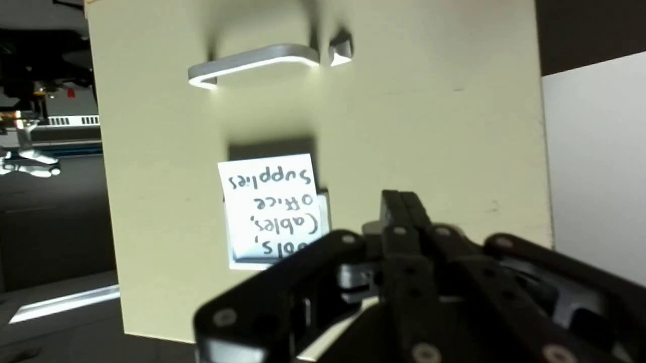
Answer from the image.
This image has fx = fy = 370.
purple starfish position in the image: not visible
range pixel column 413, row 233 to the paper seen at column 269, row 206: 0.262 metres
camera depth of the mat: no mat in this image
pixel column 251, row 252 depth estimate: 0.393 metres
